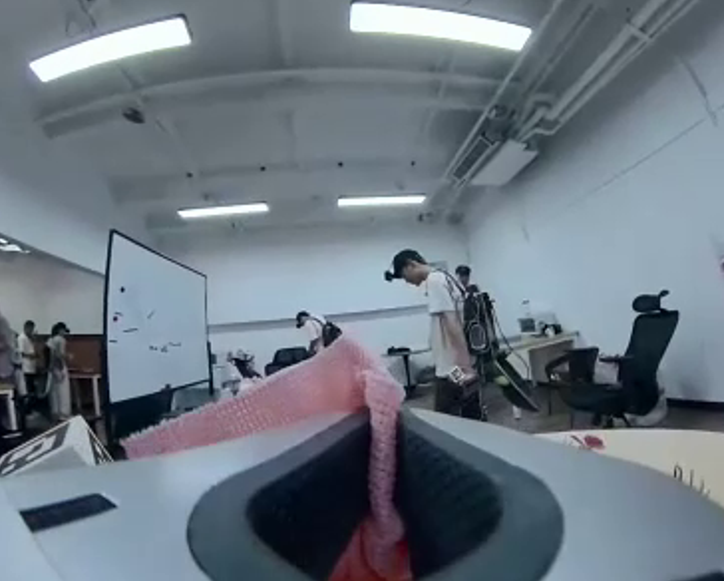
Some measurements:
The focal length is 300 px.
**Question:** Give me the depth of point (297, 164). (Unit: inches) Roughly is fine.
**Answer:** It's roughly 161in from the lens.

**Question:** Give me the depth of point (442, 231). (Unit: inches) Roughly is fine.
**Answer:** It's roughly 220in from the lens.

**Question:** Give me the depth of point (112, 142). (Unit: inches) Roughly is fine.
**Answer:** It's roughly 118in from the lens.

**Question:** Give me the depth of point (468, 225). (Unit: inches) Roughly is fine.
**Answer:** It's roughly 215in from the lens.

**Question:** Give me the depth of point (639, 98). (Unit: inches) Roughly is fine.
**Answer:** It's roughly 68in from the lens.

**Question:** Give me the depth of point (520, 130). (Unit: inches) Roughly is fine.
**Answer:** It's roughly 110in from the lens.

